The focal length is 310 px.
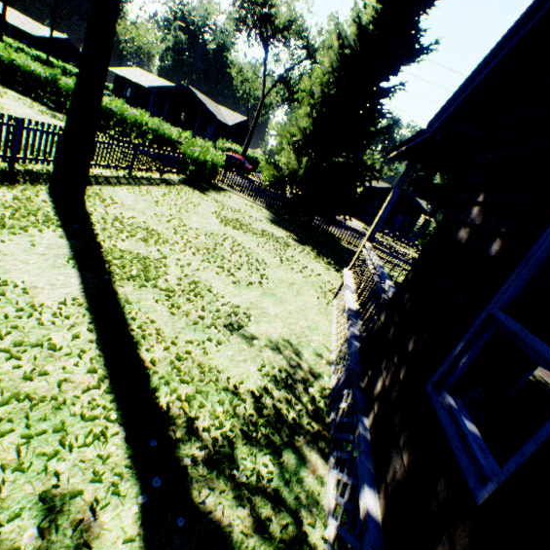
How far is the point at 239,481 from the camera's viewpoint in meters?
3.33

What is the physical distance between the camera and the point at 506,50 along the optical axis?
3170mm

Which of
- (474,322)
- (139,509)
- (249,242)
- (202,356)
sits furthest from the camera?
(249,242)

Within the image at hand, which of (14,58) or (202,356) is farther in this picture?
(14,58)

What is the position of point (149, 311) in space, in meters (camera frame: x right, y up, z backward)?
(-2.14, -0.63, -5.24)

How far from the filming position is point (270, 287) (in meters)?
8.52

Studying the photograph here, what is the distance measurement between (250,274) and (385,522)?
6.65 meters

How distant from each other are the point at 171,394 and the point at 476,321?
3394 mm

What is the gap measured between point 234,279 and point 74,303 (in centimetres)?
391

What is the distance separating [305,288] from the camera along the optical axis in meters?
9.67

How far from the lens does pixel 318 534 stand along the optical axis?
3208 mm

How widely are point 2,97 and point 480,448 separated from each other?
76.4 ft

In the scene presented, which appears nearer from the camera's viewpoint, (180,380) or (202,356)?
(180,380)

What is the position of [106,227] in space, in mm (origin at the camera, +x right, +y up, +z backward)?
(-4051, 1147, -7336)

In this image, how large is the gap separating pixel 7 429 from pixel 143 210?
313 inches

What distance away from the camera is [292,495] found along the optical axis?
346 centimetres

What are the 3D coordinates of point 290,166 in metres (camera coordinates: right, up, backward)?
(0.79, 5.69, -16.34)

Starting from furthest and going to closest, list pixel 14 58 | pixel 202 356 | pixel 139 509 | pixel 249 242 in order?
pixel 14 58 → pixel 249 242 → pixel 202 356 → pixel 139 509

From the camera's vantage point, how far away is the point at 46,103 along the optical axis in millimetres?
20559

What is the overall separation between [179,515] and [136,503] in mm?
395

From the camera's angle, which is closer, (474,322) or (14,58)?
(474,322)

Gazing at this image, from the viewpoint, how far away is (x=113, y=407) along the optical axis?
3.43 m

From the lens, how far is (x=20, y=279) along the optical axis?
15.0 ft
